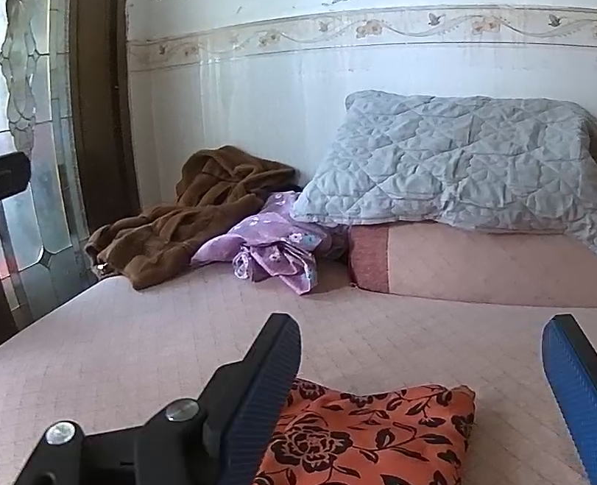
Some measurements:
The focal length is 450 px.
**What is the distance between the camera and the point at [557, 181]? In inches, please. Just the number.**
27.6

**Is it the case that the pink sofa at pixel [484, 327] is closer to the camera than the brown robe at pixel [167, 217]? Yes or no?**
yes

**Please report the distance between the lens and the point at [530, 453]. In inches, please. Just the number.**
17.4

**What's the z-distance of the grey pillow at pixel [461, 173] from the camera? In inches, please. Just the number.**
30.6

